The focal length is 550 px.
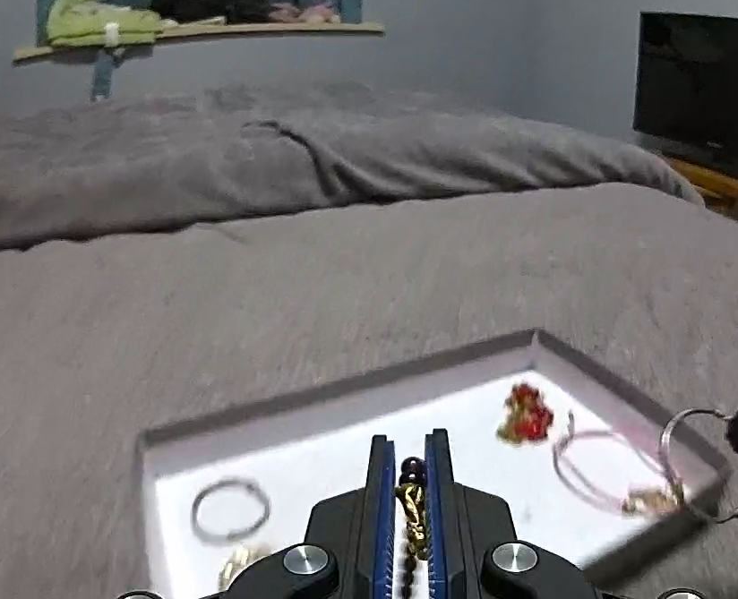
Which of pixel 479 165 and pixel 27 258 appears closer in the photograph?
pixel 27 258

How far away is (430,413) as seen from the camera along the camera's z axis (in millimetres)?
368

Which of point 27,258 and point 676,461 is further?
point 27,258

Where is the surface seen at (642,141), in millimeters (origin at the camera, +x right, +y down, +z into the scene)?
(999, -593, 1807)

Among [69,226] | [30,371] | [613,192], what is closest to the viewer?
[30,371]

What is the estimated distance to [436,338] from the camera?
47.0 cm

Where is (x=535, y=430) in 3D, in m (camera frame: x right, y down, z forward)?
(0.105, 0.083, 0.333)

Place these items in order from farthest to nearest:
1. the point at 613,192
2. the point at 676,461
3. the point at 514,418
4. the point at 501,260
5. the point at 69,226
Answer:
the point at 613,192 > the point at 69,226 > the point at 501,260 > the point at 514,418 > the point at 676,461

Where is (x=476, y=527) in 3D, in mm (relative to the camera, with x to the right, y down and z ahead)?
(18, 39, 87)

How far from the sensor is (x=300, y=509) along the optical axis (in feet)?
0.963

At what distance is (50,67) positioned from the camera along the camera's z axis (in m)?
1.825

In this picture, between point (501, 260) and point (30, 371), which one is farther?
point (501, 260)

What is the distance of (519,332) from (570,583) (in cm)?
33.9

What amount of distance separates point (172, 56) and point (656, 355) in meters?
2.213

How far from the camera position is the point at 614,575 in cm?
21.6

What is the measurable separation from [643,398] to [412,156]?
0.641 m

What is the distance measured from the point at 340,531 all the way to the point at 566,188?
0.957 metres

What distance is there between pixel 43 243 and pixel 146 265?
0.749 ft

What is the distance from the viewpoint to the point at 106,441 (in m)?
0.344

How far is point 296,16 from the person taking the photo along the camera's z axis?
239.8 centimetres

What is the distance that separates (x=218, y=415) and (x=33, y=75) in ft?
7.151

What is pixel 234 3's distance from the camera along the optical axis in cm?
219.8

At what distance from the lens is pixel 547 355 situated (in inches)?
15.43
